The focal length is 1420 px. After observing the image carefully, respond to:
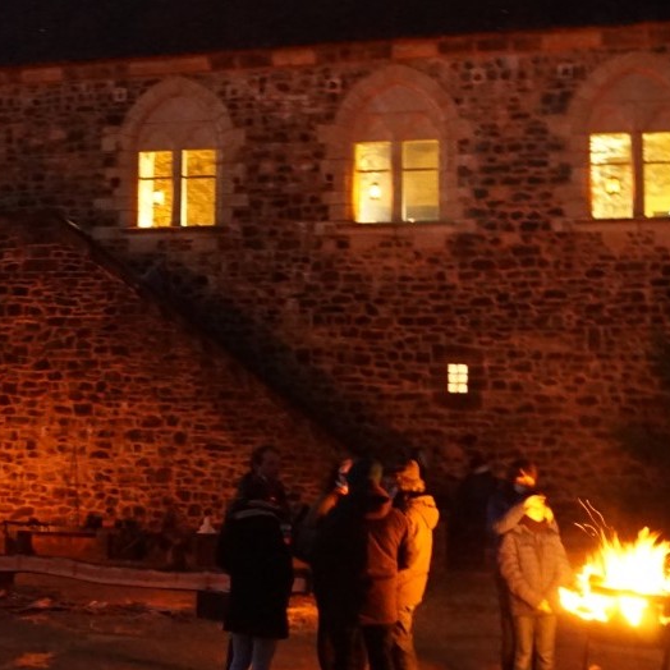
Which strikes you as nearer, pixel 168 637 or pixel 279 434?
pixel 168 637

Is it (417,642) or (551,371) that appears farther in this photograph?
(551,371)

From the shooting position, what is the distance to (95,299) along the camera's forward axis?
16.9 meters

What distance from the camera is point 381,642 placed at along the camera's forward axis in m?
7.88

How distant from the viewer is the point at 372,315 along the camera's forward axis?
1828cm

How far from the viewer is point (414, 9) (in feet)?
60.8

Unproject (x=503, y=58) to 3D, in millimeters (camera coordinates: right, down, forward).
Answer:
(2117, -3501, 18043)

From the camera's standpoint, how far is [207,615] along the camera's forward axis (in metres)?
12.6

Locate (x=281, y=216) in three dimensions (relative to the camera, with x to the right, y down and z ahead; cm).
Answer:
(-70, -156, 1864)

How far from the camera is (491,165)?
59.3 feet

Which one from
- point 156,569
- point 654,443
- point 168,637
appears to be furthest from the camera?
point 654,443

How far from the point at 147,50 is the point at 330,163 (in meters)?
2.97

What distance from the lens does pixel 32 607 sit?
12.7m

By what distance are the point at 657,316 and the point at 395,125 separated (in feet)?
13.4

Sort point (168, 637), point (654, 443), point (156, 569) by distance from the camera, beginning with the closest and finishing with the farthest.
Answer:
point (168, 637), point (156, 569), point (654, 443)

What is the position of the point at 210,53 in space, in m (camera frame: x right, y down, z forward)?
(-1.66, -3.77, 18.74)

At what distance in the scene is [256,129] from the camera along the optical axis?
61.5 ft

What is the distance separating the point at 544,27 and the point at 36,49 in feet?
23.0

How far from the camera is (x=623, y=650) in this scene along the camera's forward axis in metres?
11.4

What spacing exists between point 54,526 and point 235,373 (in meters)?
2.94

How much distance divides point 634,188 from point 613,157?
18.8 inches

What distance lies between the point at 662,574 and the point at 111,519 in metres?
9.59

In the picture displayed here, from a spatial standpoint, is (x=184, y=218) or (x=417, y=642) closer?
(x=417, y=642)
